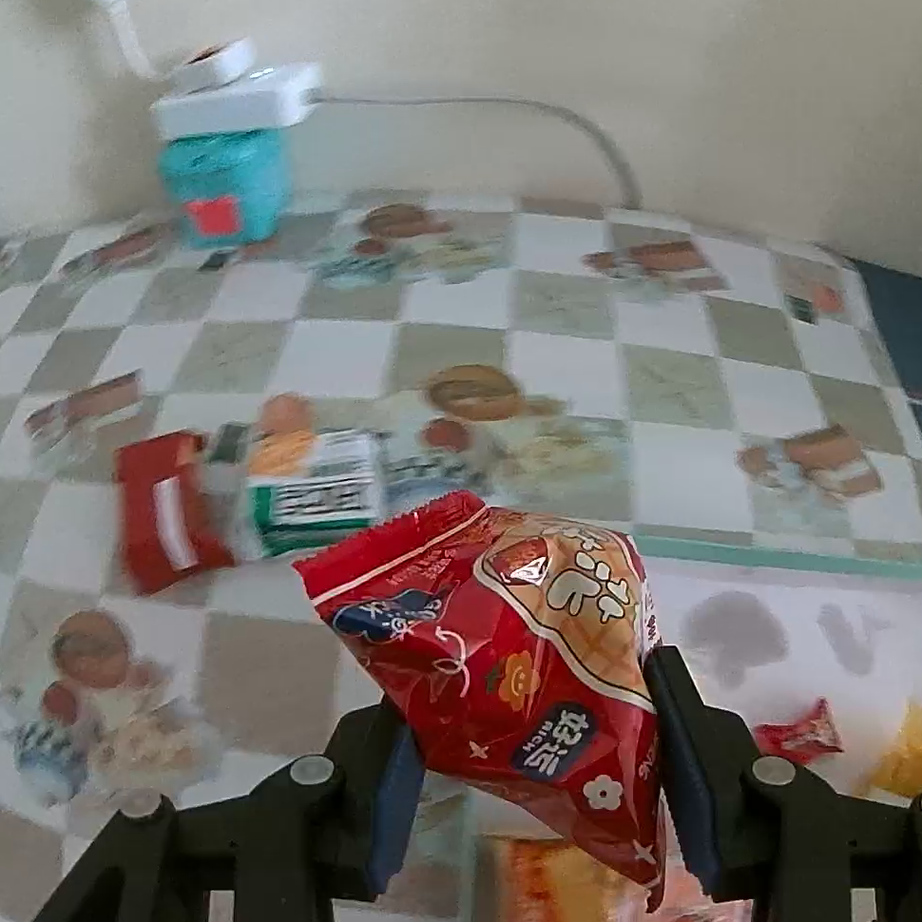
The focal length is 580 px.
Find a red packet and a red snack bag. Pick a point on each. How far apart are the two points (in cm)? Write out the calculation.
Red packet: pixel (170, 542), depth ≈ 22.6 cm
Red snack bag: pixel (503, 628), depth ≈ 8.8 cm
Gap across the image ≈ 16.0 cm
Depth gap = 22.6 - 8.8 = 13.8 cm
Distance = sqrt(gap across the image^2 + depth gap^2) = sqrt(16.0^2 + 13.8^2) = 21.1 cm
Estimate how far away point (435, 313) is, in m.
0.341
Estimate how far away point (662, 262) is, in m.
0.393
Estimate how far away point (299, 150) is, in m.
0.365
